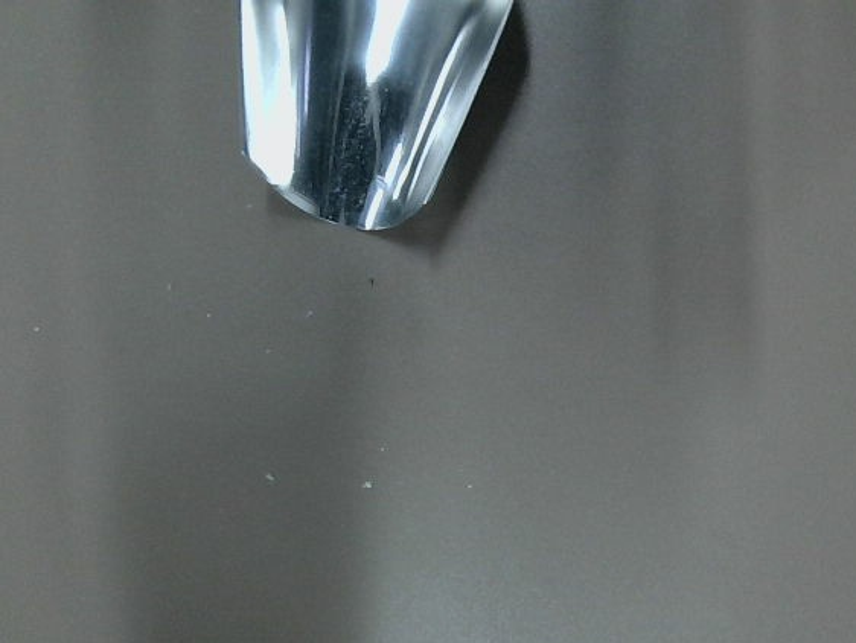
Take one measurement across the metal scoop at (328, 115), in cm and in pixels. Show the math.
Actual span ≈ 8.0 cm
Edge pixels: (244, 115), (466, 115)
Apparent span = 466 − 244 = 222 px
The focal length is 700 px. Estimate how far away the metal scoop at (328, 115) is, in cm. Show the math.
Distance from the camera = focal length × actual span ÷ apparent span = 700 × 8.0 ÷ 222 = 25.2 cm
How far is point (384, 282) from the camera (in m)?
0.275
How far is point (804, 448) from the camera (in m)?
0.277
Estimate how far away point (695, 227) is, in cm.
27.5
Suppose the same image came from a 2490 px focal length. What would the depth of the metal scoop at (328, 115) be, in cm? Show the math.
Distance from the camera = focal length × actual span ÷ apparent span = 2490 × 8.0 ÷ 222 = 89.7 cm
